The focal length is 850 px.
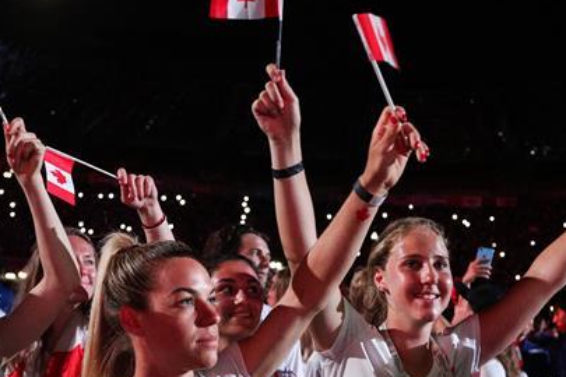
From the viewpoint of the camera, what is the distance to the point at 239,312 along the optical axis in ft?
11.8

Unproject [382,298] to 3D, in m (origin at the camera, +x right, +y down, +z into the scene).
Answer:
(0.48, 0.54, 4.16)

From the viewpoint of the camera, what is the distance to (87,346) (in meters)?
3.01

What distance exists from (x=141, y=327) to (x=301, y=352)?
1.55 metres

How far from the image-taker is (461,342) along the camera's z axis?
3.53 m

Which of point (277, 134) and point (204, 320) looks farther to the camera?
point (277, 134)

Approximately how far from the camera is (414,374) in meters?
3.48

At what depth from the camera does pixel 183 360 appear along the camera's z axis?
2.62 meters

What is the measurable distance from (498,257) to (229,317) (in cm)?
2818

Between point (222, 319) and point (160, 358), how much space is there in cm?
98

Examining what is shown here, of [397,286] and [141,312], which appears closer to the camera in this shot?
[141,312]

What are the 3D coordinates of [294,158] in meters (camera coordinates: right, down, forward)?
(0.04, -0.11, 3.28)

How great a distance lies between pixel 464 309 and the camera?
6692mm

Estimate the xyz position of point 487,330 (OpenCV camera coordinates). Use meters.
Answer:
(0.84, 0.59, 3.57)

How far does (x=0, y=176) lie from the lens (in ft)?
108

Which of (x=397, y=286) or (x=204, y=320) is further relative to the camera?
(x=397, y=286)

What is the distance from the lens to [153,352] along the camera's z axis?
2658mm

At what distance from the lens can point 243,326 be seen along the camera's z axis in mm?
3618

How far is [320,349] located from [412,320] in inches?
15.6

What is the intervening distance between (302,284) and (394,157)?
23.1 inches

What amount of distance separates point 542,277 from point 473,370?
47 centimetres
